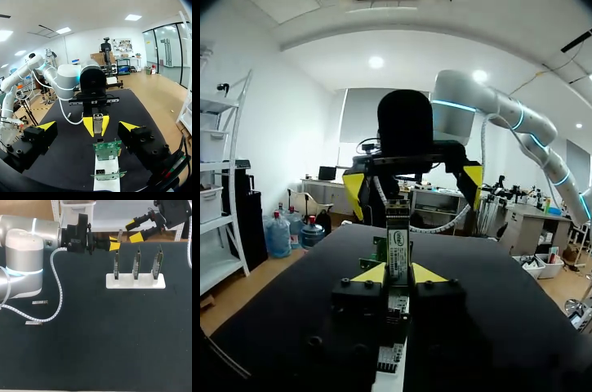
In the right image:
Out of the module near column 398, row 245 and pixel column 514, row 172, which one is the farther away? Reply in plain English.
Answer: I'd go with pixel column 514, row 172.
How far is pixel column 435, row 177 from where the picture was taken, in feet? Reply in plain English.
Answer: 9.7 ft or so.
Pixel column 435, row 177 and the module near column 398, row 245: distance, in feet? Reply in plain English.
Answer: They're about 9.7 ft apart.
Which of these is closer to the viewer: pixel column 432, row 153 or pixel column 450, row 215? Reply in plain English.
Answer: Looks like pixel column 432, row 153.
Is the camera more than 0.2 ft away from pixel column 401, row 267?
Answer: Yep.
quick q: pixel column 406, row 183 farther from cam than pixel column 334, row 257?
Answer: Yep.
